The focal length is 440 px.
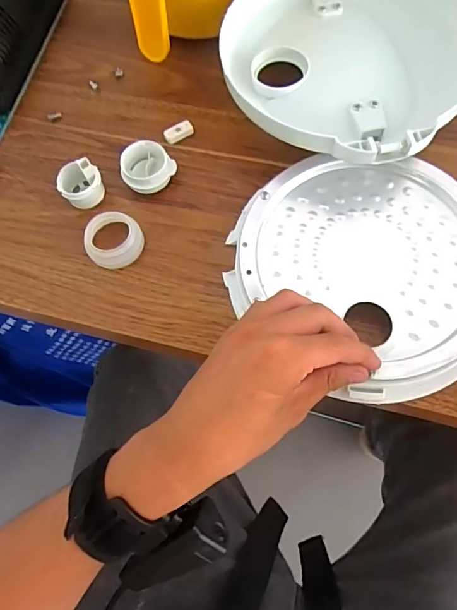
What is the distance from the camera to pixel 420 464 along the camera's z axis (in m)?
0.502

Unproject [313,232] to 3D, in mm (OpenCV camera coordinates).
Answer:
(65, -56, 336)

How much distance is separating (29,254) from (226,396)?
0.716ft

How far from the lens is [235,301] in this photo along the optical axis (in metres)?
0.328

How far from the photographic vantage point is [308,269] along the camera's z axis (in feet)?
1.075

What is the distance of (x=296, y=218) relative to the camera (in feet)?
1.120

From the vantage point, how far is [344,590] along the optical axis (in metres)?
0.432

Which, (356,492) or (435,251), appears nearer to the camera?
(435,251)

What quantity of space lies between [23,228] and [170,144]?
144 millimetres

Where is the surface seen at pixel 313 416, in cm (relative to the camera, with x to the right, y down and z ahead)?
(19.1, 25.1, 99.3)

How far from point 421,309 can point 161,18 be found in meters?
0.314

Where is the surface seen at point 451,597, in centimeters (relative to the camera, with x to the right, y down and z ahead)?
(19.8, 26.0, 39.2)

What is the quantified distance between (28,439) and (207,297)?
1003 mm

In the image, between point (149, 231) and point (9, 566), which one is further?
point (149, 231)

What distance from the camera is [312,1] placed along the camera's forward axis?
39.9 centimetres

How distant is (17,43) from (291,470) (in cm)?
90.3

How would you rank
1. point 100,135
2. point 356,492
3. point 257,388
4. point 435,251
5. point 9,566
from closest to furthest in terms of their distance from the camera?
point 257,388
point 9,566
point 435,251
point 100,135
point 356,492

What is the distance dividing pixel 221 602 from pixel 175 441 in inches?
9.45

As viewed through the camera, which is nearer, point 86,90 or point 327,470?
point 86,90

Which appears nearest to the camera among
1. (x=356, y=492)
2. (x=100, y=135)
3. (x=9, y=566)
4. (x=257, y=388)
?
(x=257, y=388)

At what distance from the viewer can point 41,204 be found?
1.241 feet

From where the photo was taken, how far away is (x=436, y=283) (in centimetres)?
31.8

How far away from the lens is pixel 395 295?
0.316 m
